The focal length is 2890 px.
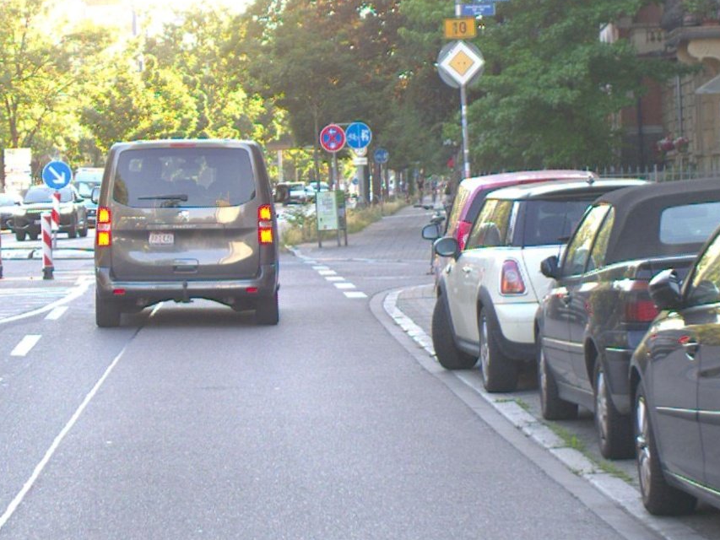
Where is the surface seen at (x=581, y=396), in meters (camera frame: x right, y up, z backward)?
(1.34, -0.76, -17.66)

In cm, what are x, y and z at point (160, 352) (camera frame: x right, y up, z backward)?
(-179, -74, -2592)

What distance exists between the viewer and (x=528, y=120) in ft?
218

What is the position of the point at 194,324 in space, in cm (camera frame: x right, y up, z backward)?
(-173, -57, -3034)

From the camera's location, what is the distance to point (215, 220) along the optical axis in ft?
92.3

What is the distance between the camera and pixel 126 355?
25348mm

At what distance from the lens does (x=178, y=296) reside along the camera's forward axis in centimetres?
2804

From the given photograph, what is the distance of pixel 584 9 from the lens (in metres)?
68.4

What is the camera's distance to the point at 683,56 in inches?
3053

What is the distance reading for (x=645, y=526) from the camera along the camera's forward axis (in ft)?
42.9

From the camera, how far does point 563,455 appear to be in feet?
53.9

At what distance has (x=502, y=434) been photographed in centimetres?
1740
